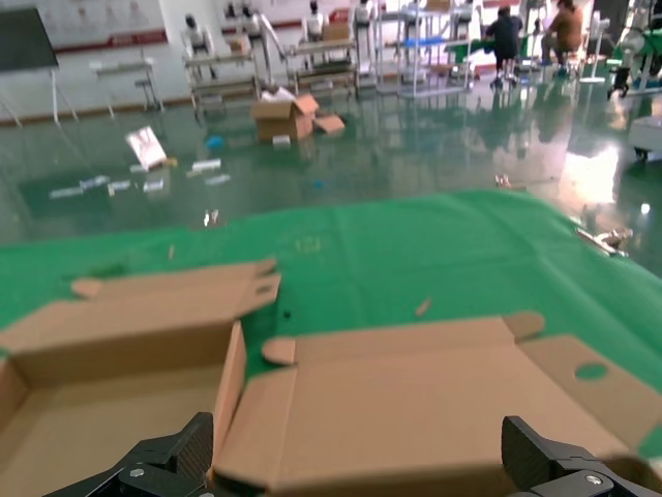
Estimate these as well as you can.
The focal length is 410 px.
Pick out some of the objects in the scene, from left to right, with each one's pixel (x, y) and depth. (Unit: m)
black monitor: [25, 45]; 5.891 m
brown cardboard box: [82, 383]; 0.440 m
white humanoid robot: [197, 39]; 6.155 m
blue plastic object: [214, 142]; 4.783 m
brown cardboard box: [237, 46]; 6.193 m
white humanoid robot: [254, 25]; 6.133 m
brown cardboard box: [294, 119]; 4.197 m
white humanoid robot: [312, 26]; 5.982 m
brown cardboard box: [337, 31]; 5.968 m
white humanoid robot: [361, 17]; 5.852 m
brown cardboard box: [420, 409]; 0.325 m
blue plastic object: [435, 40]; 5.819 m
stool: [569, 67]; 5.757 m

